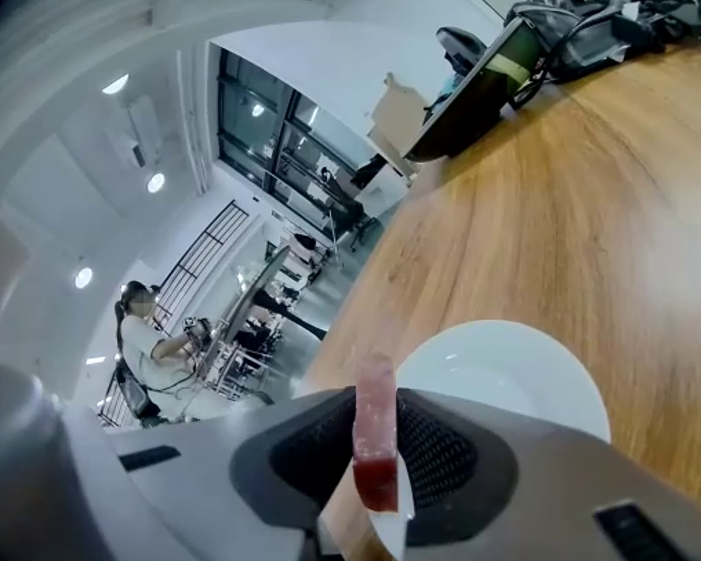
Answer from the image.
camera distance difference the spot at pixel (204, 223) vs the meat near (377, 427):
17.7 ft.
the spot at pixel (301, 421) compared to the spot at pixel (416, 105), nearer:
The spot at pixel (301, 421).
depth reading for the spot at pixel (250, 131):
13.4 ft.
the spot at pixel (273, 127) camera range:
12.3 ft.
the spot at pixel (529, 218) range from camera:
0.5 ft.
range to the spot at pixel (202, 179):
17.0 ft.
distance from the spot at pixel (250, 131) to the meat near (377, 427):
19.1 ft.
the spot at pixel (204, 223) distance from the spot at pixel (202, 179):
4.2 ft.
